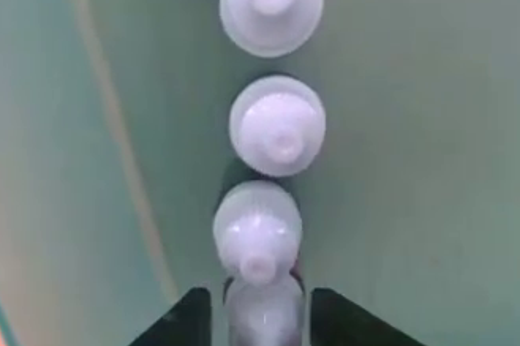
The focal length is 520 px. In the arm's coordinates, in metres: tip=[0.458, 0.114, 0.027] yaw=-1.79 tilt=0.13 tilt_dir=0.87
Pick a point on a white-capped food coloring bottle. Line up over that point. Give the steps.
White-capped food coloring bottle: pixel (261, 318)
Spot straight below the gripper: (260, 325)
Error right in the image ≈ 0.000 m
Error up in the image ≈ 0.004 m
Image right, in the arm's axes = (cos(yaw), sin(yaw)) = (cos(-1.79), sin(-1.79)) = (-0.217, -0.976)
Image up, in the arm's axes = (-sin(yaw), cos(yaw)) = (0.976, -0.217)
Move = error right × image right + error up × image up = 0.000 × (-0.217, -0.976) + 0.004 × (0.976, -0.217) = (0.004, -0.001) m
New position = tip + move = (0.458, 0.114) + (0.004, -0.001) = (0.462, 0.113) m
Length of the move = √(0.004² + (-0.001)²) = 0.004 m
Already lined up (within 0.02 m)? 0.004 < 0.02, so yes
